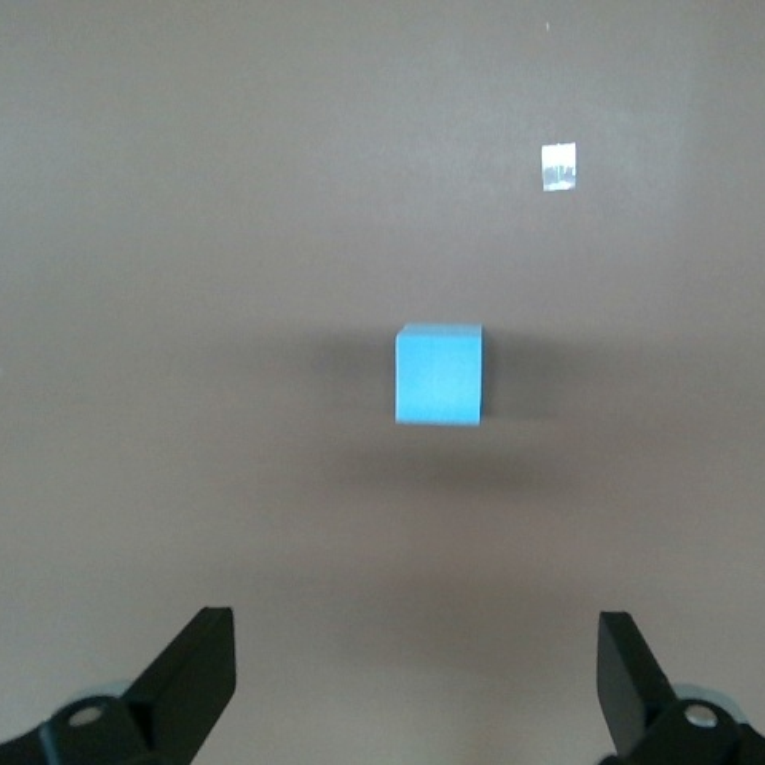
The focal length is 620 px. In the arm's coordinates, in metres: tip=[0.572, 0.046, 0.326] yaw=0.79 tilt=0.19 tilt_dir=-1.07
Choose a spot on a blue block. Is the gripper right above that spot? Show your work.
Blue block: pixel (437, 354)
Going straight down, the gripper lands at: (463, 374)
Gap right in the image ≈ -0.018 m
Gap up in the image ≈ 0.014 m
Image right, in the arm's axes = (cos(yaw), sin(yaw)) = (cos(0.79), sin(0.79)) = (0.704, 0.710)
Image up, in the arm's axes = (-sin(yaw), cos(yaw)) = (-0.710, 0.704)
Move = gap right · image right + gap up · image up = -0.018 · (0.704, 0.710) + 0.014 · (-0.710, 0.704) = (-0.023, -0.003) m
New position = tip + move = (0.572, 0.046) + (-0.023, -0.003) = (0.549, 0.043) m
Length of the move = √((-0.023)² + (-0.003)²) = 0.023 m
Lined up (within 0.02 m)? 0.023 ≥ 0.02, so no
